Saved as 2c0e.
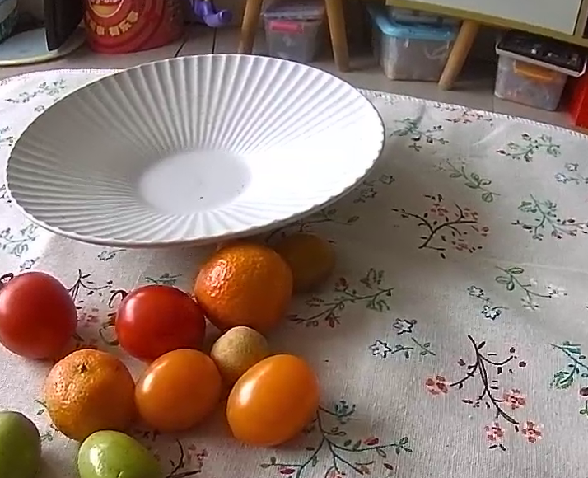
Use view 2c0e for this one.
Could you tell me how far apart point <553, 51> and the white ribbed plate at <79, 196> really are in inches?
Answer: Approximately 42.9 inches.
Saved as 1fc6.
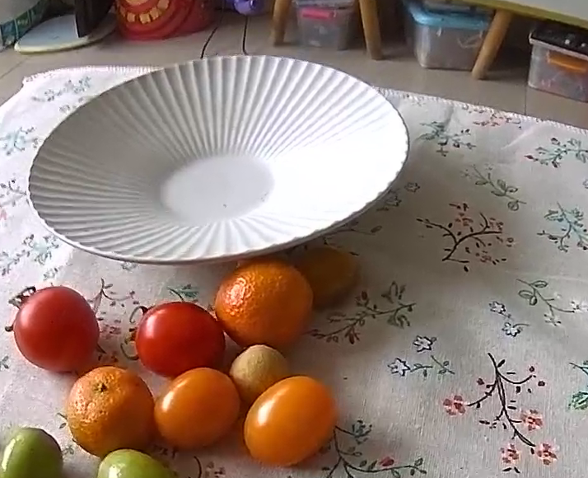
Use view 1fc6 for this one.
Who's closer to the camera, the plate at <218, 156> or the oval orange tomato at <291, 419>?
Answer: Going with the oval orange tomato.
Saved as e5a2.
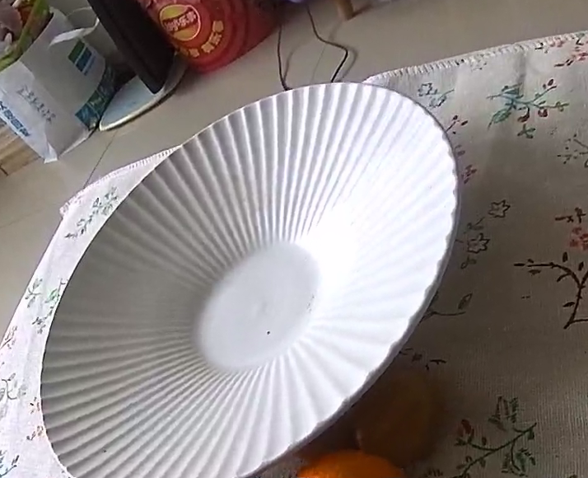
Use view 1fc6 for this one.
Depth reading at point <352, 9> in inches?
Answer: Maybe 48.8 inches.
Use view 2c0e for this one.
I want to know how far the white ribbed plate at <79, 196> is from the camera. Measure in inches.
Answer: I'd say 12.4 inches.
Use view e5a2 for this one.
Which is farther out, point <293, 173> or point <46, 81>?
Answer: I'd go with point <46, 81>.
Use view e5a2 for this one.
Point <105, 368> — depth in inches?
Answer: Depth: 10.7 inches.
